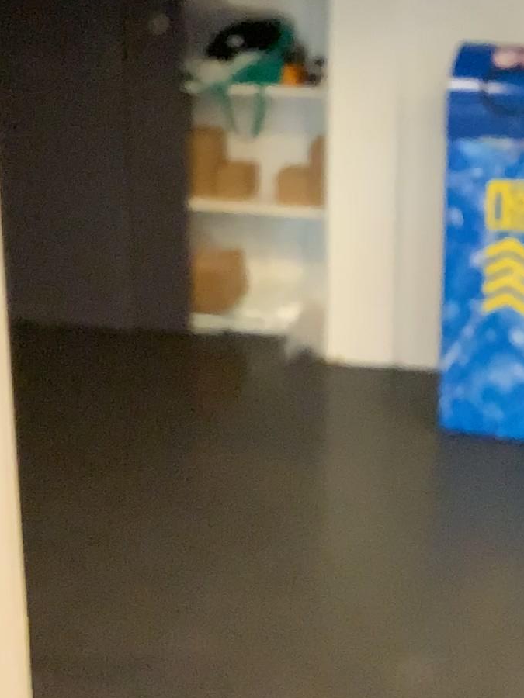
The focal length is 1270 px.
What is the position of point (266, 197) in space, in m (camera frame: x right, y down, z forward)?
(0.02, -0.52, 4.30)

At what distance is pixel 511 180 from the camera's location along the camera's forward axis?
127 inches

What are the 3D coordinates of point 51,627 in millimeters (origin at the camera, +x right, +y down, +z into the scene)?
(-423, 562, 2656)

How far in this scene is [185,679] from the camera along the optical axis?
2.49 metres

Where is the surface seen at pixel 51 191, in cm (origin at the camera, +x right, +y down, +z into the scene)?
(-71, -53, 433)

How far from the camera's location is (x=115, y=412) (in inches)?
148

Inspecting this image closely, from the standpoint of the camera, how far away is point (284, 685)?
246 cm

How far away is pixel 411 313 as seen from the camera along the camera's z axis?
3983 mm

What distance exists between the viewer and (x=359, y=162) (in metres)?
3.88

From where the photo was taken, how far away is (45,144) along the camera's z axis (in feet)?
14.0

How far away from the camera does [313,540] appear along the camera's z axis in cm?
300

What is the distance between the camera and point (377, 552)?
294 centimetres
